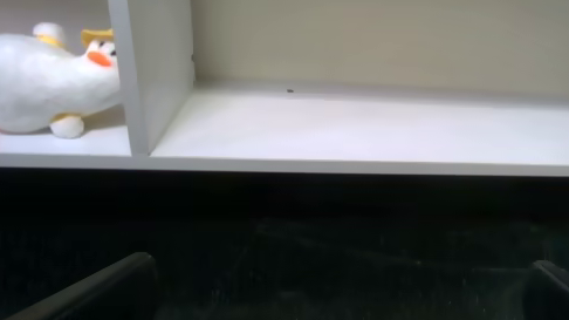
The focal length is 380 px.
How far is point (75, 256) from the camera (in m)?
0.33
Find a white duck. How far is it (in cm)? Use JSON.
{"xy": [39, 70], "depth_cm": 28.5}
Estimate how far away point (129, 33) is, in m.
0.26
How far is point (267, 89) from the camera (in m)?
0.45
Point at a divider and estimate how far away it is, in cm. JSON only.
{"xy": [144, 36], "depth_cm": 28.1}
